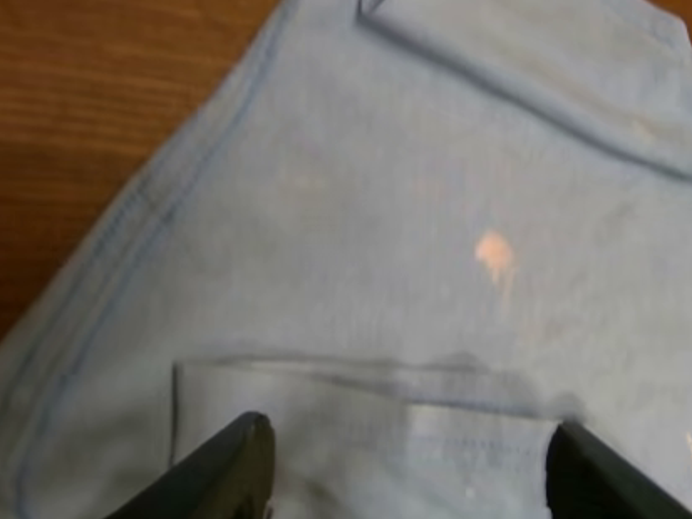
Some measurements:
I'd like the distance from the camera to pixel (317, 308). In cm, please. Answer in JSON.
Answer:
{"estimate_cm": 15.6}
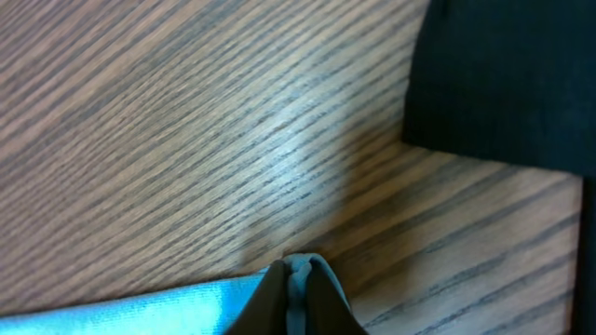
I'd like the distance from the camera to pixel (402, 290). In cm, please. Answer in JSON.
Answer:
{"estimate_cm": 9.5}
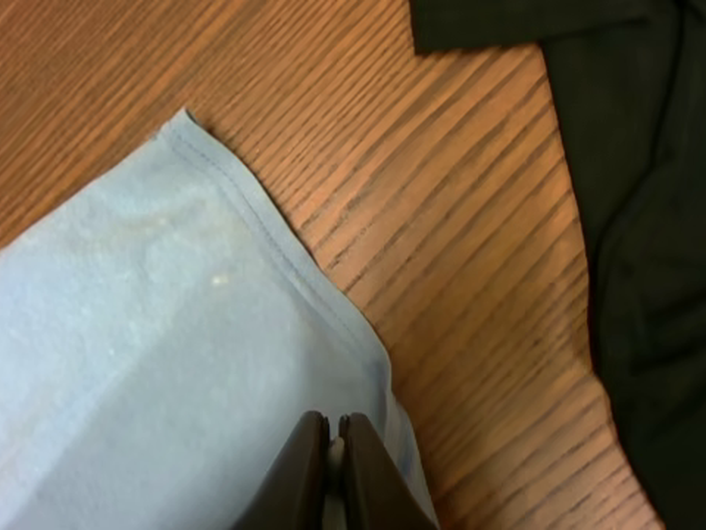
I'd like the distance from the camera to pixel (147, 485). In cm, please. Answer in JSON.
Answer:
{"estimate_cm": 20.5}
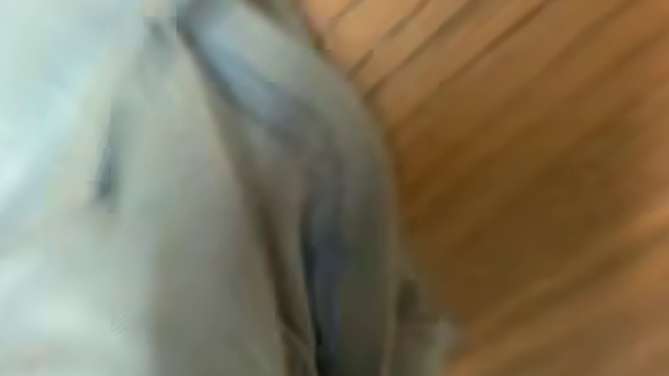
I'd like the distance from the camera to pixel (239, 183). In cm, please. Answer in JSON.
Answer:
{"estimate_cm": 16.4}
